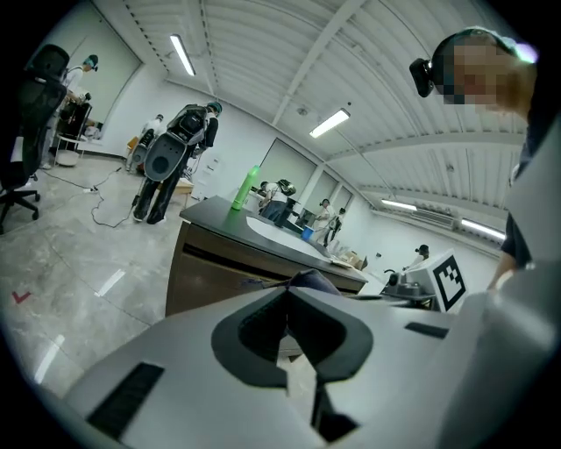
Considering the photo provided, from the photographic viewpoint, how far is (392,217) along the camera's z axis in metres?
4.072

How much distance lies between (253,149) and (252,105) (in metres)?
1.237

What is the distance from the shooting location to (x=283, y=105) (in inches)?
87.20

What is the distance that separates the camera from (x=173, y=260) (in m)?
0.272

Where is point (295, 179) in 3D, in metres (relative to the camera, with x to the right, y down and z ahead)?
(0.389, -1.401, 4.042)

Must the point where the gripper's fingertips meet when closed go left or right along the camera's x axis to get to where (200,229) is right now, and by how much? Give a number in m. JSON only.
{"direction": "left", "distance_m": 0.199}

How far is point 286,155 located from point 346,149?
1737 millimetres

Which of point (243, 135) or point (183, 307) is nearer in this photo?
point (183, 307)

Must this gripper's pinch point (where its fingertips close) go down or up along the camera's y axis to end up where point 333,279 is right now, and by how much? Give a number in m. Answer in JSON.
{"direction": "down", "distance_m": 0.159}

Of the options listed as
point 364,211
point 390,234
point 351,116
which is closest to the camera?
point 351,116

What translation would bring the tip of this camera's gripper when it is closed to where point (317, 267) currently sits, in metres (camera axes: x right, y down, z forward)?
(0.106, 0.090, 0.313)

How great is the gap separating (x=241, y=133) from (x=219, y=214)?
379.2cm

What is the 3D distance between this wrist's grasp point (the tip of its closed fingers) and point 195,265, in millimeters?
301

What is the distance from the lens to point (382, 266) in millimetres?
3935

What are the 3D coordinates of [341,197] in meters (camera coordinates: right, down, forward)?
(2.109, -0.953, 4.571)

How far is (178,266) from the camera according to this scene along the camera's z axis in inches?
11.01

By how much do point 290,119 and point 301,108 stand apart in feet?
3.780

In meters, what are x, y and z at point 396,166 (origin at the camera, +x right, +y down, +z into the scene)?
(2.571, -1.315, 2.342)

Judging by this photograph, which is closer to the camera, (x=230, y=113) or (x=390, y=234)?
(x=230, y=113)

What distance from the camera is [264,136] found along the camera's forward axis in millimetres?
3364

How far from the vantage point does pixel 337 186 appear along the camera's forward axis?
4415 mm

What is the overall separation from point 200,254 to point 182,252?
44 millimetres

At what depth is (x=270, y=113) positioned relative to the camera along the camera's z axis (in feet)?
9.635

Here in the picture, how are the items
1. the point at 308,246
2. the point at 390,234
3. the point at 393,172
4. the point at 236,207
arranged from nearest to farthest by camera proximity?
the point at 236,207 → the point at 308,246 → the point at 393,172 → the point at 390,234

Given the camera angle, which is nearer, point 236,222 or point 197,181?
point 236,222

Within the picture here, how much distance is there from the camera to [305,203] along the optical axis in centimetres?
427.4

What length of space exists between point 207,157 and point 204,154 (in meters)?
0.103
